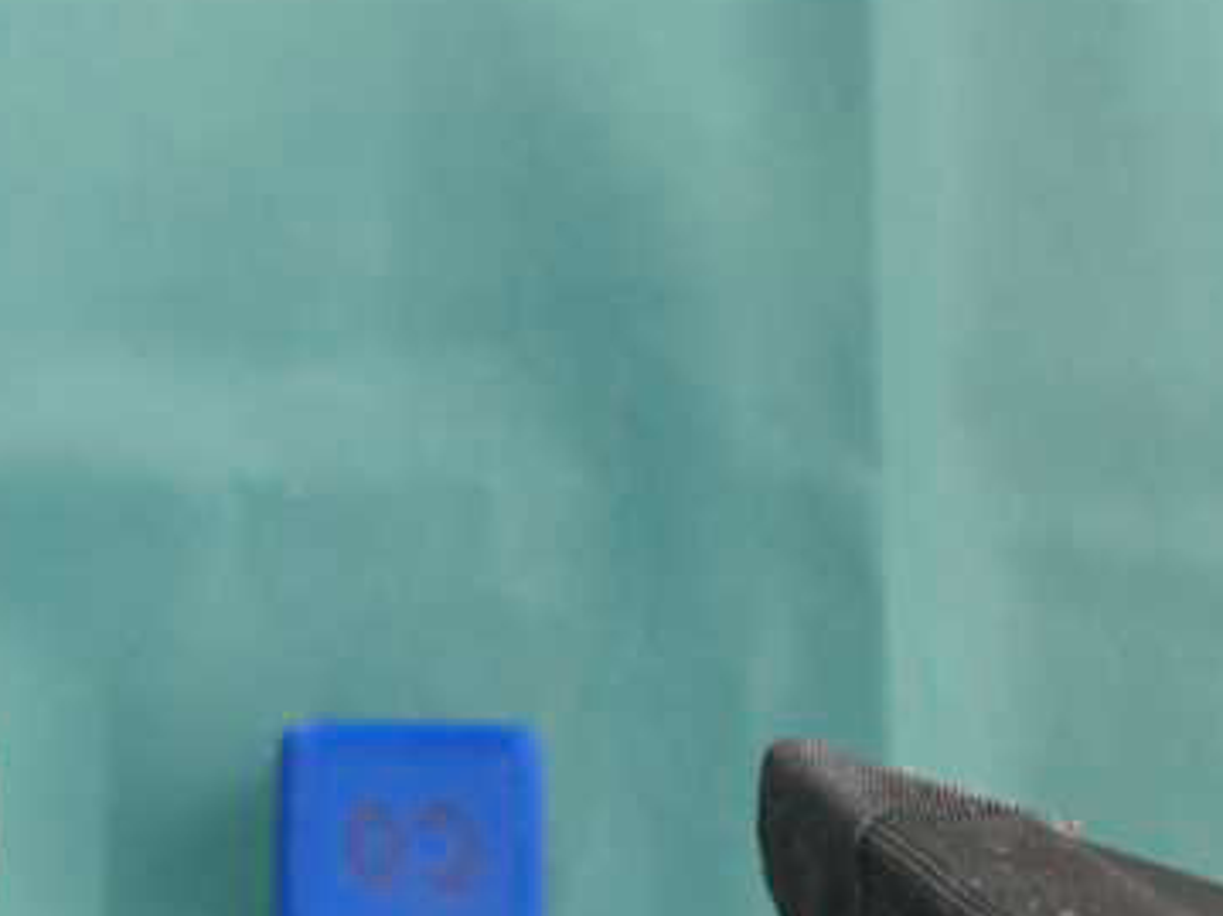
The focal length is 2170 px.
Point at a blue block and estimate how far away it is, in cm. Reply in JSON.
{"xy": [410, 853], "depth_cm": 31.5}
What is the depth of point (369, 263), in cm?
37.6
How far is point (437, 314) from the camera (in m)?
0.38
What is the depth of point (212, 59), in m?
0.38
